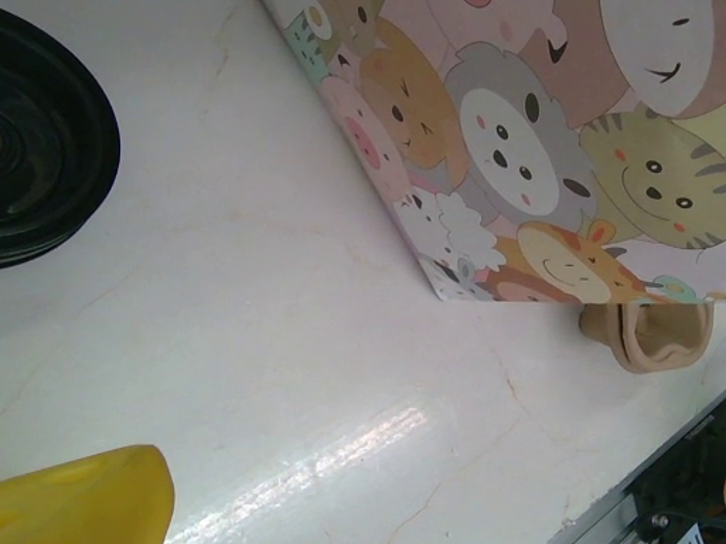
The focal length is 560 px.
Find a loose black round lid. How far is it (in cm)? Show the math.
Position in the image: (34, 139)
Endpoints: (52, 38), (52, 250)
Span in the image = 250 - 38 = 212 px
Real span ≈ 7.8 cm
Depth = focal length · real span / span in the image = 560 · 7.8 / 212 = 20.6 cm
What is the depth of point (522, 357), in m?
0.378
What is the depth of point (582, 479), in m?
0.408
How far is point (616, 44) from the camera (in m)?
0.147
